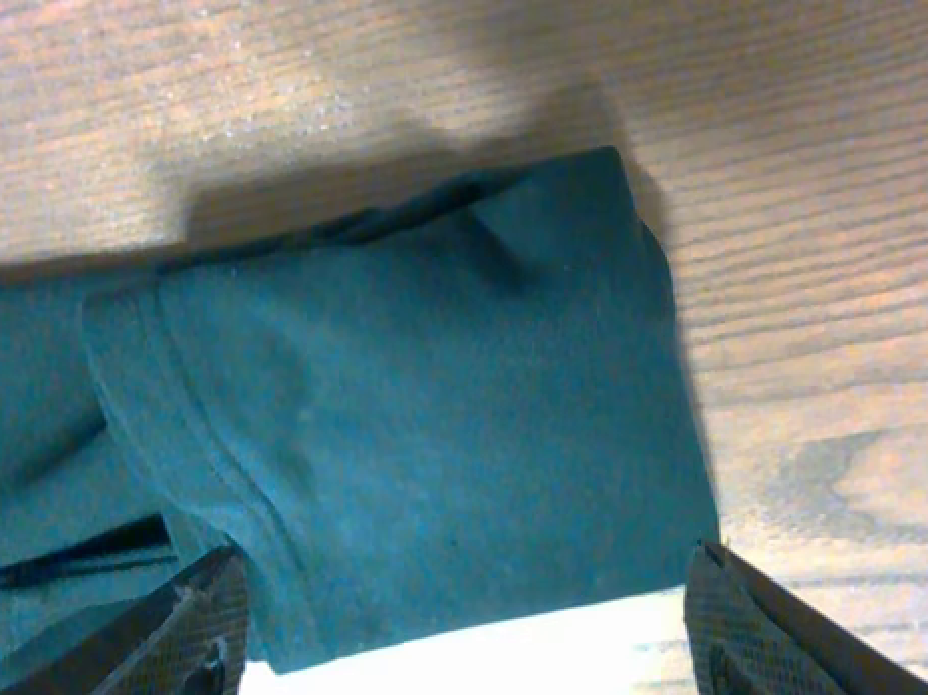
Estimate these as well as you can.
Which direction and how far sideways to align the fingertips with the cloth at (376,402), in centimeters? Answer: 2.4 cm left
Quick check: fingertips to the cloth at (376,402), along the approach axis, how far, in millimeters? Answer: approximately 88 mm
